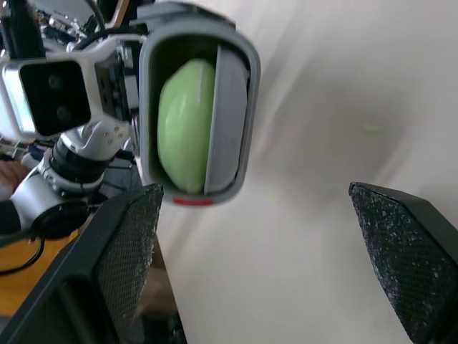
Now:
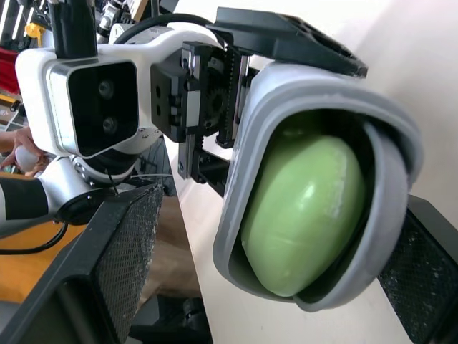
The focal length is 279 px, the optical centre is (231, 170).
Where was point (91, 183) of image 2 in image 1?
[63, 194]
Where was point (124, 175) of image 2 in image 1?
[96, 184]
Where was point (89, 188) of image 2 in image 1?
[60, 200]
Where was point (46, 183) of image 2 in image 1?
[21, 202]
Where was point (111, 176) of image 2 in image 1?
[82, 185]
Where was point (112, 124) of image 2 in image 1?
[66, 113]
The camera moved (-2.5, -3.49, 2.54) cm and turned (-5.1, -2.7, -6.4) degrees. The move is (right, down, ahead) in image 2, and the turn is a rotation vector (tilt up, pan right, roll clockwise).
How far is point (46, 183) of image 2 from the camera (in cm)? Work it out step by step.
In image 1: (21, 202)
Lens distortion: too large to triangulate
Depth ≈ 31.9 cm
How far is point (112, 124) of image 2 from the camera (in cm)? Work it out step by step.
In image 1: (66, 113)
Lens distortion: small
Corrected for the turn = (66, 113) rotated by (5.1, 2.7, 6.4) degrees = (88, 71)
Shift in y = 71 - 124 = -53 px
Pixels from centre = 71 - 170 = -99 px
Depth = (focal length * move down - pixels from centre * move ahead) / shift = (279 * (-3.49) - (-99) * 2.54) / (-53) = (-973.71 - (-251.46)) / (-53) = -722.25 / (-53) = 13.6 cm
